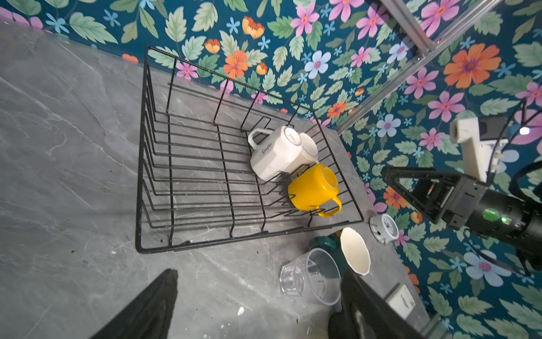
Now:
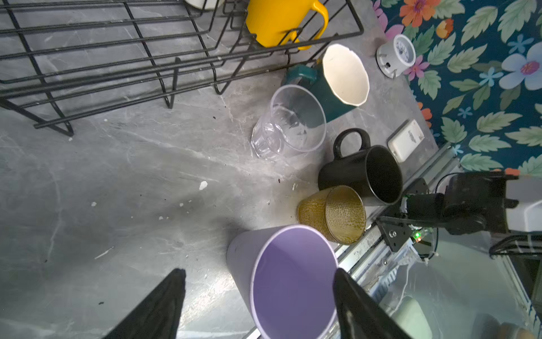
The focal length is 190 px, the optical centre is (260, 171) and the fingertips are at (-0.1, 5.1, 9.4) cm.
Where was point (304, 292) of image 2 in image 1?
out of view
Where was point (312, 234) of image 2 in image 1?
out of view
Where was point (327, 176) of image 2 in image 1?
[335, 326]
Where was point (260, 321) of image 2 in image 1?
out of view
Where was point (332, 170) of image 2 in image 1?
[340, 321]
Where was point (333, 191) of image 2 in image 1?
out of view
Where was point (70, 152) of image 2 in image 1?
[164, 261]
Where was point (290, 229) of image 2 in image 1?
out of view
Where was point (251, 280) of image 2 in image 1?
out of view
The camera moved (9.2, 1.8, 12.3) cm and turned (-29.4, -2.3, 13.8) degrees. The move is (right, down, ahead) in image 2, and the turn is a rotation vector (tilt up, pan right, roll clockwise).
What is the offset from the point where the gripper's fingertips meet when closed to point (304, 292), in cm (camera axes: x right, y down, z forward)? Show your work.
In image 1: out of view, so can't triangulate
Estimated depth ≈ 18.8 cm
Right of the camera ≈ 4.5 cm
Down from the camera ≈ 11.2 cm
From the fingertips = (right, down, depth) - fingertips = (4.5, 11.2, 18.8) - (-0.1, 5.1, 9.4) = (4.6, 6.1, 9.4) cm
Would the fingertips close on that exact spot? no
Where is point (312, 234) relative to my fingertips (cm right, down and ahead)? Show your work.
In image 1: out of view, so can't triangulate
Estimated depth ≈ 17.2 cm
Right of the camera ≈ 4.7 cm
Down from the camera ≈ 5.4 cm
From the fingertips = (right, down, depth) - fingertips = (4.7, 5.4, 17.2) - (-0.1, 5.1, 9.4) = (4.8, 0.3, 7.8) cm
Would the fingertips close on that exact spot? no
